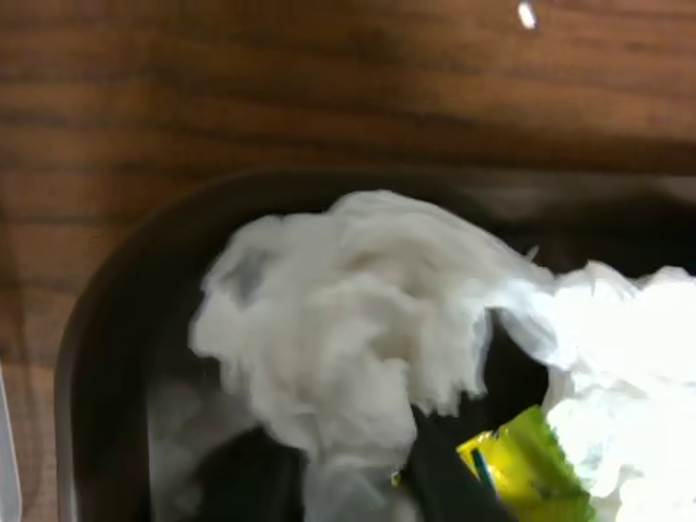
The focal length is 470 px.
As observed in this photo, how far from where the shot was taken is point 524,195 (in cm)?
11.3

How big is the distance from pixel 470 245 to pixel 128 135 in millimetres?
80

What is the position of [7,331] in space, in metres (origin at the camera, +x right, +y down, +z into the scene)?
(-0.076, 0.016, 0.105)

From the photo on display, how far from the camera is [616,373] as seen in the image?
94 millimetres

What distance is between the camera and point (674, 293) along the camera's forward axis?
0.093 meters

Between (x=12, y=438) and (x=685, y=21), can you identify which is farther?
(x=685, y=21)

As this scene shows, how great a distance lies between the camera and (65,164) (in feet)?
0.343

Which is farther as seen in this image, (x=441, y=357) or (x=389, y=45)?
(x=389, y=45)

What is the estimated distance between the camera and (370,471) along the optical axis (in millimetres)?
80

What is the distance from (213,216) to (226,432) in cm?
5.1

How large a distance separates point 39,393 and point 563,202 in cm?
13.3

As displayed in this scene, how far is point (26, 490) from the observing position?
107mm

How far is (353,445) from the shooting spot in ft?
0.265

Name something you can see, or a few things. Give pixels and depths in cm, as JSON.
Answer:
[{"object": "crumpled tissue", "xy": [345, 319], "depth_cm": 9.0}, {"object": "wrapper", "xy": [527, 464], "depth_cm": 10.0}]

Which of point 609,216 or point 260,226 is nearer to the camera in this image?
point 260,226

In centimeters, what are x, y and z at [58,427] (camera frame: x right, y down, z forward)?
(-6.3, 3.6, 10.1)

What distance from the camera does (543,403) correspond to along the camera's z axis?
0.100 metres
